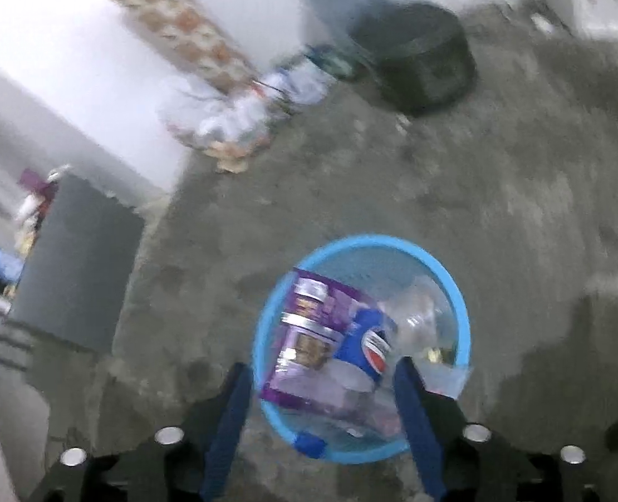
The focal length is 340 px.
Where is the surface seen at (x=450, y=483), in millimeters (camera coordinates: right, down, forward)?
(33, 53, 61)

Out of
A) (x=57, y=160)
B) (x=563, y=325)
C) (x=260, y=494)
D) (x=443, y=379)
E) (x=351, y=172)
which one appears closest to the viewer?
(x=443, y=379)

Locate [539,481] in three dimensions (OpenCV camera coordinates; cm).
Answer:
(5.7, 5.5, 5.5)

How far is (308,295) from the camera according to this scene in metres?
0.394

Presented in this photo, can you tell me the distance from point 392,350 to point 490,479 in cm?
30.8

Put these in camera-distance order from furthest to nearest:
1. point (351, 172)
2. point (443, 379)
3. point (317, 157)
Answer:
point (317, 157)
point (351, 172)
point (443, 379)

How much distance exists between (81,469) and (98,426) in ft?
4.000

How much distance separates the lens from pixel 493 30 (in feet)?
2.491

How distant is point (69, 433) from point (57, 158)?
1.134m

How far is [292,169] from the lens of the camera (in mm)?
895

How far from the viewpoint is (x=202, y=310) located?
836 millimetres

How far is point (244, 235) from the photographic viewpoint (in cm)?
87.8

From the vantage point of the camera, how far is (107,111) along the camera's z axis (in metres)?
1.028

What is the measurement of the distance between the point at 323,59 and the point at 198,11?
521mm

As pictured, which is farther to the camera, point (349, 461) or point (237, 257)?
point (237, 257)

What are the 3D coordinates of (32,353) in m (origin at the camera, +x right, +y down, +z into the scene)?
(-1.980, 0.654, 1.759)

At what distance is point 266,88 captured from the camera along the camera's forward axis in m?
1.009

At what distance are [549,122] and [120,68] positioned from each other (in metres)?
1.396

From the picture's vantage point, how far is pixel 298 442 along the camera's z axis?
30.1 centimetres

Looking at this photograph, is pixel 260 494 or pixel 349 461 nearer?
pixel 349 461

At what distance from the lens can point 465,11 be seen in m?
0.869

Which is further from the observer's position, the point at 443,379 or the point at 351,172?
the point at 351,172
